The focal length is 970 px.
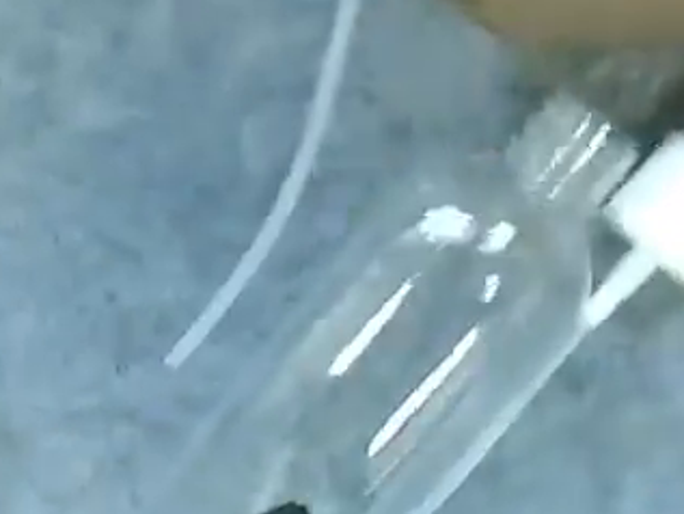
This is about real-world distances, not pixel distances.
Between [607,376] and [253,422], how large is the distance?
0.257ft

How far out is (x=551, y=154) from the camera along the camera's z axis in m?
0.171

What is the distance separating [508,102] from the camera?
188mm

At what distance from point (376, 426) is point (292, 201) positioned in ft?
0.166

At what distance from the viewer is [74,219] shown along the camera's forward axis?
0.765 ft

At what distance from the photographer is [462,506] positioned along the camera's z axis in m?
0.191

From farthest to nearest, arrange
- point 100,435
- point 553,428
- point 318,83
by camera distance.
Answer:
point 100,435, point 318,83, point 553,428

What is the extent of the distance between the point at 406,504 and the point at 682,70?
0.099m

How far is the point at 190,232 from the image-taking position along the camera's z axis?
0.719 ft

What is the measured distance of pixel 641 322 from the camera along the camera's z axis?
176mm

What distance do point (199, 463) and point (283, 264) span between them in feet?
0.163

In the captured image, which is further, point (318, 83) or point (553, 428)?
point (318, 83)

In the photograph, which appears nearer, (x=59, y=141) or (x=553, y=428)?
(x=553, y=428)

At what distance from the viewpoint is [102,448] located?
23.0cm

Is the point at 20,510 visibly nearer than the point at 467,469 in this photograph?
No

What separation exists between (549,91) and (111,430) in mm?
125

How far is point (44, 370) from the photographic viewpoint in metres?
0.237

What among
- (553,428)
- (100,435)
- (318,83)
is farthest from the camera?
(100,435)

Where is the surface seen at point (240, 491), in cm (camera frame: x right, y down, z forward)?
(-2.3, 5.2, 21.4)

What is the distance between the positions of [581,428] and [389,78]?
79 millimetres

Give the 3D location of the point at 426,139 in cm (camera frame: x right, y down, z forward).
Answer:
(1.7, -2.3, 19.6)

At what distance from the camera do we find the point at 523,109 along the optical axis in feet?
0.614

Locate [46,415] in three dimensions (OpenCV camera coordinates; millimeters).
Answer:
(-71, 38, 237)
